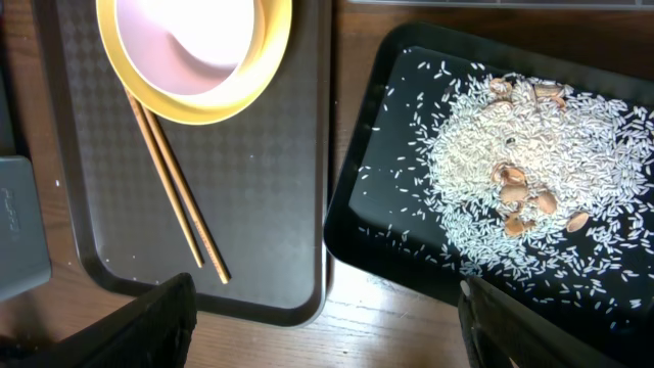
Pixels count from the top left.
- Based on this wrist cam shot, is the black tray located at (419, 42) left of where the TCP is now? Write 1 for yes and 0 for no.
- 0
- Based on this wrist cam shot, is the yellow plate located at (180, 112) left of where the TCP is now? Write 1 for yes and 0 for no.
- 1
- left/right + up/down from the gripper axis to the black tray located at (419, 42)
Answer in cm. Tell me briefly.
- Go 7.1 centimeters to the right and 6.4 centimeters up.
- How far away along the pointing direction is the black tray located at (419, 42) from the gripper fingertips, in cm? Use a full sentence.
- Moving straight along its axis, the tool tip reaches the level of the black tray located at (419, 42) after 19.9 centimeters.
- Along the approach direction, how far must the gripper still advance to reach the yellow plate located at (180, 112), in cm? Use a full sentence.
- Ignoring sideways offset, the yellow plate located at (180, 112) is ahead of the fingertips along the tool axis by 23.2 centimeters.
